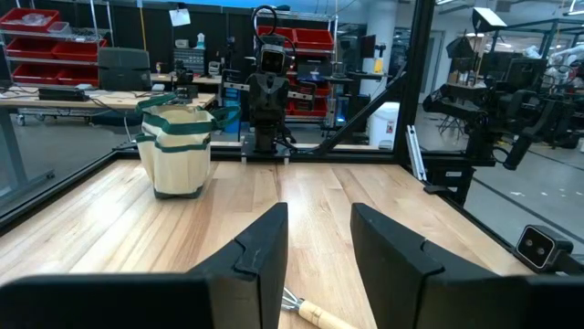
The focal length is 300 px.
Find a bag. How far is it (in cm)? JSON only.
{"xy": [173, 140], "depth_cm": 47.9}
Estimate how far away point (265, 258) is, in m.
0.068
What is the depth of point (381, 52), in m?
3.913
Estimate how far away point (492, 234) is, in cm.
47.6
